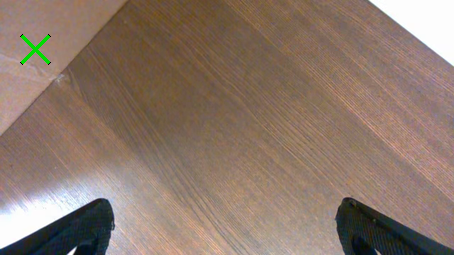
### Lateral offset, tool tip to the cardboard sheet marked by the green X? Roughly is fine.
Left by 28 centimeters

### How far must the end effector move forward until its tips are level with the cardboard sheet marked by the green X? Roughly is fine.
About 28 centimeters

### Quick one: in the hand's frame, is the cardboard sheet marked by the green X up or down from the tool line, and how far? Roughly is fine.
Up by 3 centimeters

